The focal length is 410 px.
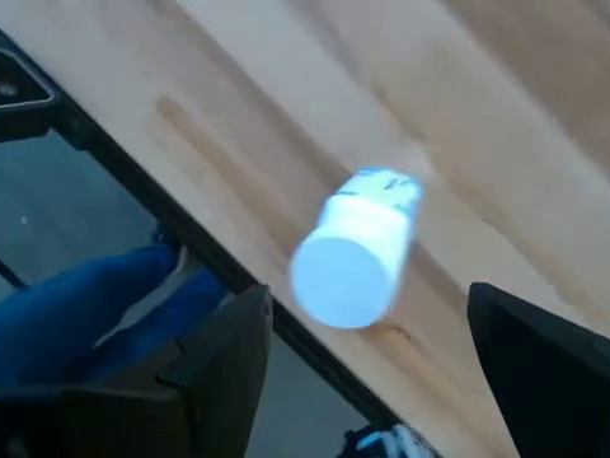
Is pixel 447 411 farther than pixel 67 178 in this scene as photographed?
No

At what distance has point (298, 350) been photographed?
283 mm

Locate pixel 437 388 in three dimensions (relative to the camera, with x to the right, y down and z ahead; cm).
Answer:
(8.5, 10.2, 25.6)

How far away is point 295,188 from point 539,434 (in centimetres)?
18.4

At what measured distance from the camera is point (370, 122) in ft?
0.69

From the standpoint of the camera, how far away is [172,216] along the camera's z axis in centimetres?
27.8

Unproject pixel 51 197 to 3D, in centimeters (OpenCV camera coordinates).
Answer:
(-73.7, -9.1, 125.6)

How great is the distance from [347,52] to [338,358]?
18.7cm

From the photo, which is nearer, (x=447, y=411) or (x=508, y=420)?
(x=508, y=420)

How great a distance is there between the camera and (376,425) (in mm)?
283

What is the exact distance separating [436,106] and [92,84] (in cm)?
20.6

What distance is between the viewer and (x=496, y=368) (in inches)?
3.47

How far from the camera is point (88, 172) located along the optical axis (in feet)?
3.84

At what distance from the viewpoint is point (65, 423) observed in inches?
1.47

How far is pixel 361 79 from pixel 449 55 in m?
0.04

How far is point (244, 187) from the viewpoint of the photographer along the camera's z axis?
25.1 centimetres

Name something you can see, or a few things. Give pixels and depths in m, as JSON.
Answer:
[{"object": "blue label", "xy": [383, 187], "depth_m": 0.188}]

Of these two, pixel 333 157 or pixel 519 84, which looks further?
pixel 333 157
